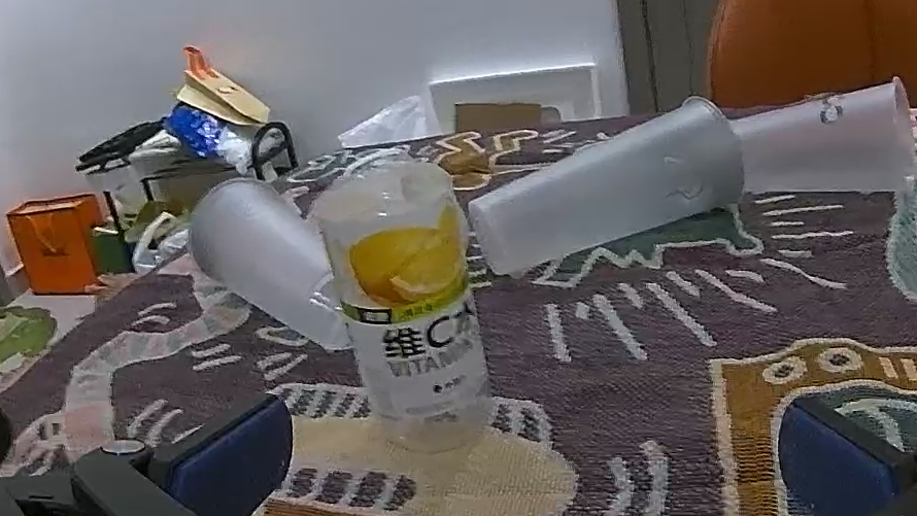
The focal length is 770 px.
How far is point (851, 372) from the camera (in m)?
0.345
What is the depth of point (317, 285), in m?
0.455
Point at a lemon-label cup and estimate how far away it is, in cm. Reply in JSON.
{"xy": [389, 222], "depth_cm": 31.2}
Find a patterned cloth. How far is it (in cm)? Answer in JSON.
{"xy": [647, 363], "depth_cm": 40.2}
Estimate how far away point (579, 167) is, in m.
0.521
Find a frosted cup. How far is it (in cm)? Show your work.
Location: (675, 167)
Edge pixels: (484, 253), (736, 139)
Span in pixels = sqrt((736 - 484)**2 + (253 - 139)**2) = 277 px
Physical span ~ 19.1 cm
Distance = focal length * physical span / span in pixels = 770 * 19.1 / 277 = 53.1 cm
